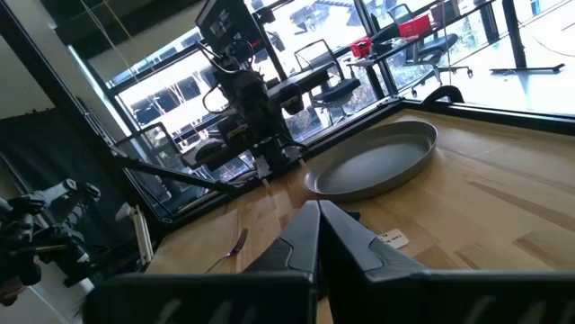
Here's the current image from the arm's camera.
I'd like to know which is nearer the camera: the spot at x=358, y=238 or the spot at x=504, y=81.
the spot at x=358, y=238
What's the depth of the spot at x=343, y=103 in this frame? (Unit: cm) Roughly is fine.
~298cm
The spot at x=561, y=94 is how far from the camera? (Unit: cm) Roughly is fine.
~202cm
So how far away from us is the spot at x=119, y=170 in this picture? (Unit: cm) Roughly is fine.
~66cm
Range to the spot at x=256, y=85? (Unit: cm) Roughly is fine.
~60cm
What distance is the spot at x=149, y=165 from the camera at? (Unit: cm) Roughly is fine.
~68cm
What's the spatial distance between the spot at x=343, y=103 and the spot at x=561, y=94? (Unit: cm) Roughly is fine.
~166cm
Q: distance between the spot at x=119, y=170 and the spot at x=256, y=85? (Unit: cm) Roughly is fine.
~37cm
